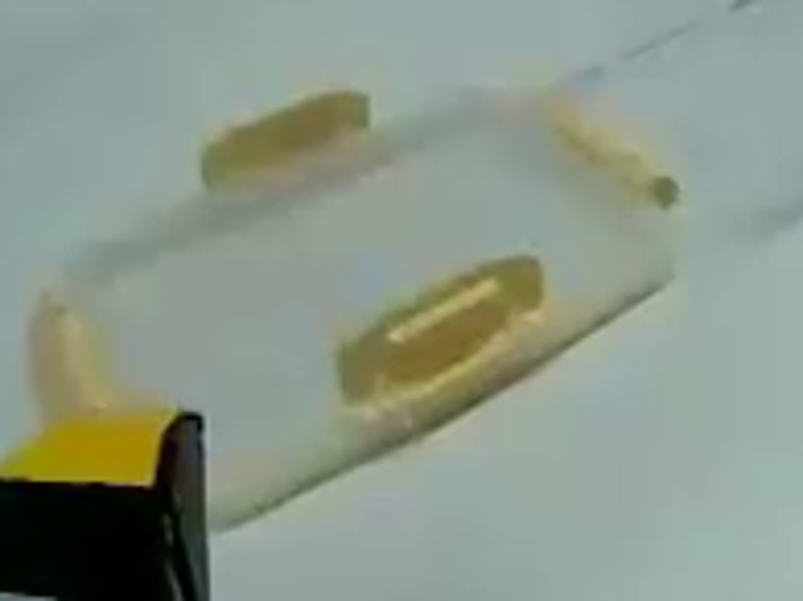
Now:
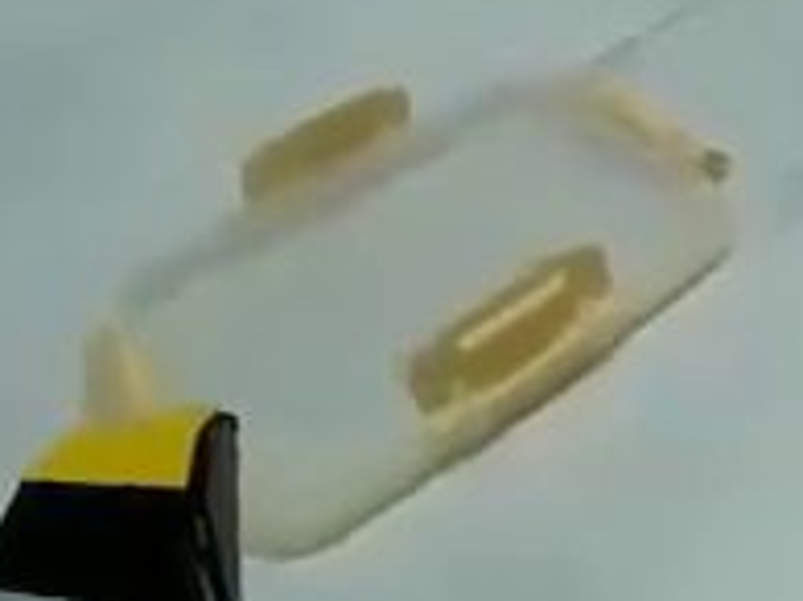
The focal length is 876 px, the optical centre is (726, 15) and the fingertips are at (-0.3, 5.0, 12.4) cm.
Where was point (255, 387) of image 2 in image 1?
[194, 367]
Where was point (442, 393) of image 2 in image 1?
[368, 383]
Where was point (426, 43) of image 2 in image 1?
[399, 50]
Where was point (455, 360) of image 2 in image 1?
[382, 352]
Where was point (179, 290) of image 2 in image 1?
[128, 271]
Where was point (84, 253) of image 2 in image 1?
[41, 227]
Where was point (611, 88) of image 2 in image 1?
[570, 110]
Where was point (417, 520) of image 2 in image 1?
[343, 503]
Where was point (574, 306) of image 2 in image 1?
[505, 314]
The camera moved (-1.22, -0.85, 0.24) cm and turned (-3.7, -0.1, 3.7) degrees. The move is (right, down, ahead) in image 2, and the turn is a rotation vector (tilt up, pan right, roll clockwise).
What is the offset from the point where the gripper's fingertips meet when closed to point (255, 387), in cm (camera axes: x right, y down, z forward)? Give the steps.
In image 1: (194, 367)
Lens distortion: too large to triangulate
Depth by eye: about 19.6 cm
Right of the camera: about -12.7 cm
Down from the camera: about 10.0 cm
From the fingertips = (right, down, depth) - fingertips = (-12.7, 10.0, 19.6) - (-0.3, 5.0, 12.4) = (-12.4, 5.0, 7.2) cm
Would the fingertips close on that exact spot? no
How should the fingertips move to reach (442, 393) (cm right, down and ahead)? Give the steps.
In image 1: (368, 383)
Lens distortion: too large to triangulate
Depth by eye: about 18.2 cm
Right of the camera: about -6.6 cm
Down from the camera: about 8.8 cm
From the fingertips = (right, down, depth) - fingertips = (-6.6, 8.8, 18.2) - (-0.3, 5.0, 12.4) = (-6.3, 3.8, 5.8) cm
Would the fingertips close on that exact spot? no
